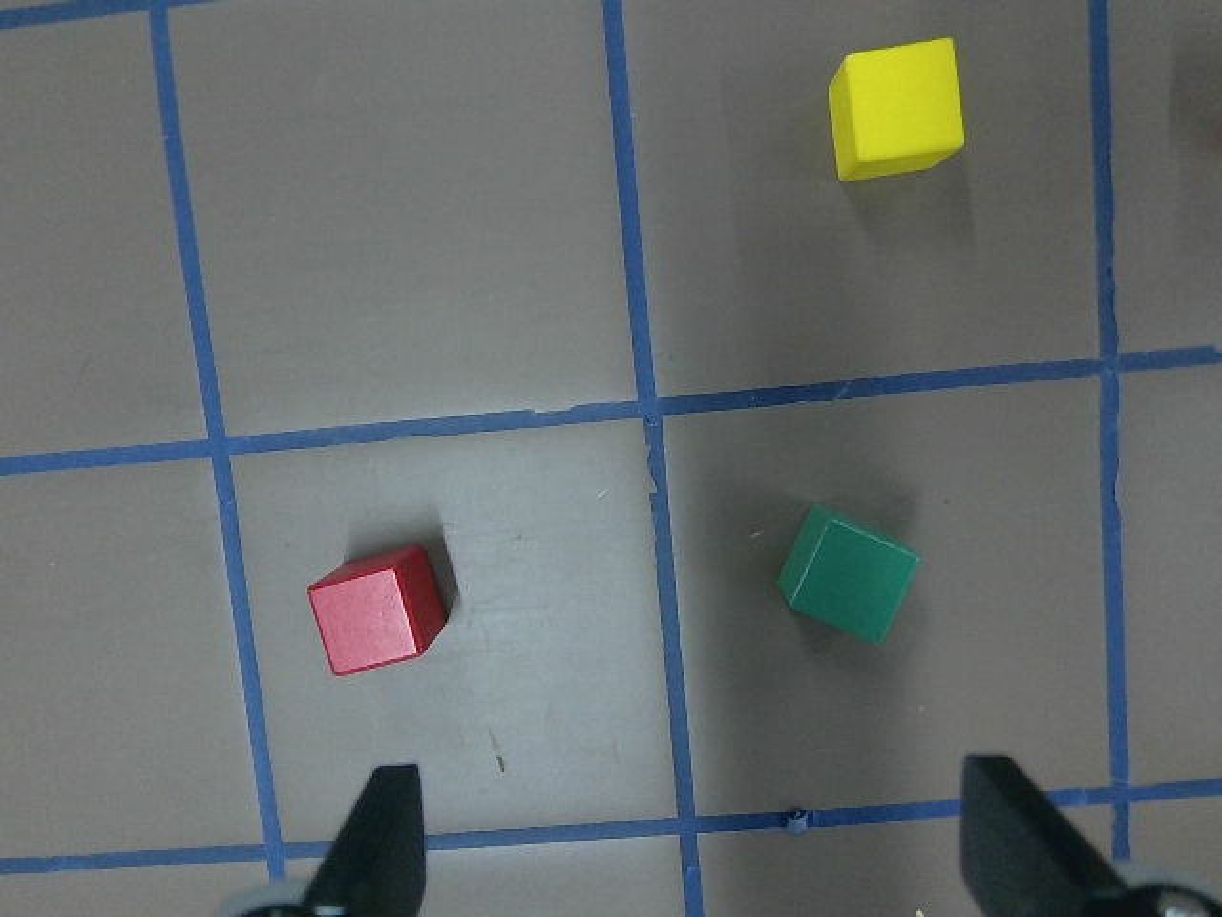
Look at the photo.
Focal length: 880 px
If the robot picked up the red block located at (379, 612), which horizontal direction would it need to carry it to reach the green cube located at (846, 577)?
Right.
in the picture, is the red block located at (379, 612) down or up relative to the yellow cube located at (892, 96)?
Down.
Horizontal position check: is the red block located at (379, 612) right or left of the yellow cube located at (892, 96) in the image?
Left.
